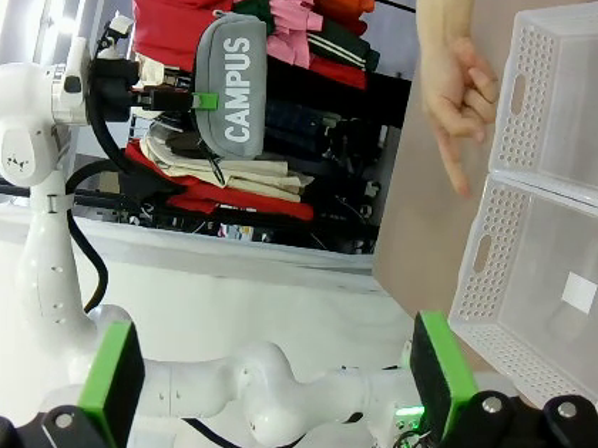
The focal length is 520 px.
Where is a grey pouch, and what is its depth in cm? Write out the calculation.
Location: (231, 59)
Endpoints: (227, 158), (232, 13)
Span in pixels = √((232 - 227)² + (158 - 13)²) = 145 px
Physical span ≈ 20.5 cm
Distance from the camera = focal length · physical span / span in pixels = 520 · 20.5 / 145 = 73.5 cm
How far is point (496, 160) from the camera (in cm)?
60.7
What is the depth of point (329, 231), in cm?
238.7
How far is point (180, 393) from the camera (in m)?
0.864
